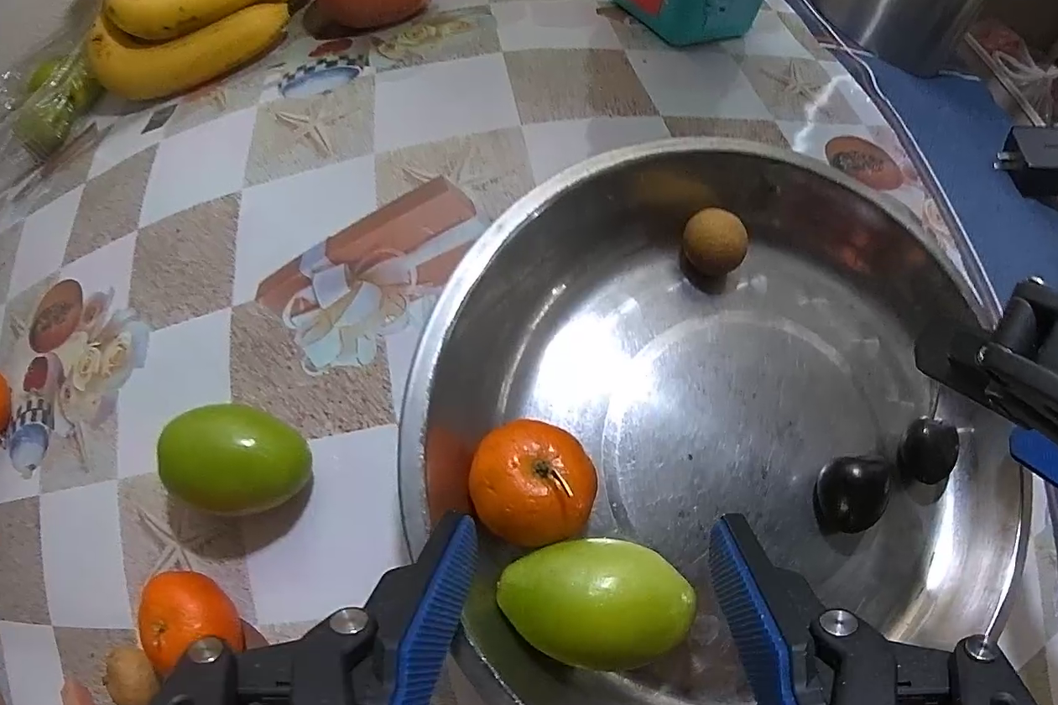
With y measured downward from the top of the image, whose center has the lower y number, the small brown round fruit at 716,235 or the green fruit at 600,603? The small brown round fruit
Is it false that the steel bowl at 706,398 sits left of the photo's centre? Yes
Going by the picture, should the small brown round fruit at 716,235 be shifted right or left to make it less off-centre? Left
If you ran a tape measure from the lens to each object, which of the green fruit at 600,603 or the small brown round fruit at 716,235 would give the smaller reading? The green fruit
If an object at the centre and the small brown round fruit at 716,235 were listed from left to right, would the small brown round fruit at 716,235 be listed after or before the centre object? After
